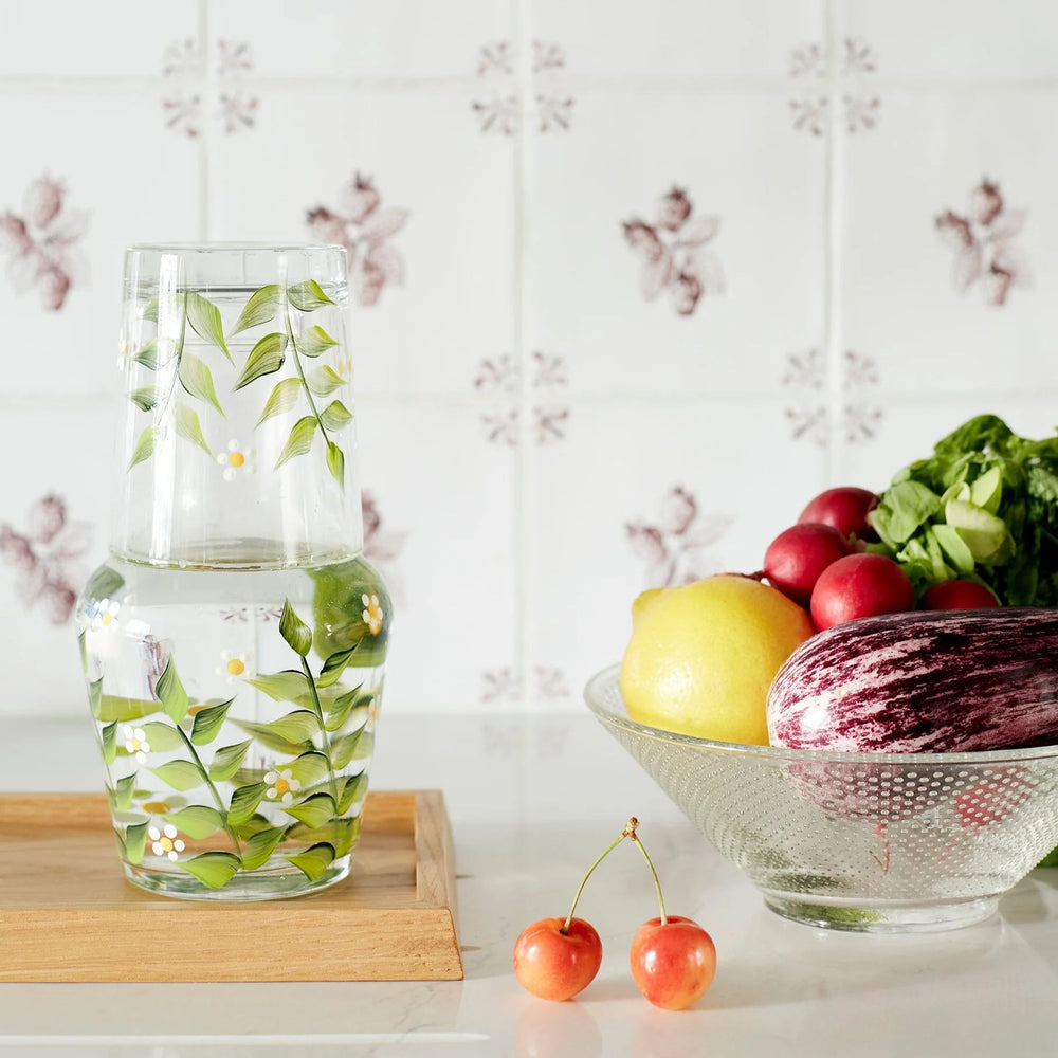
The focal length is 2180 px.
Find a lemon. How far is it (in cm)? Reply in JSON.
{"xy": [710, 656], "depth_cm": 65.4}
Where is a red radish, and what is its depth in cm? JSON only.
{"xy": [860, 589], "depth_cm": 65.0}
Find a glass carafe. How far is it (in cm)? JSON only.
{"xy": [236, 578], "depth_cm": 63.3}
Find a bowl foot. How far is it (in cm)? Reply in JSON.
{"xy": [878, 914], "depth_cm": 65.1}
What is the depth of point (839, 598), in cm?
65.3
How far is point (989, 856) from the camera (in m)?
0.632
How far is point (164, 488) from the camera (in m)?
0.636
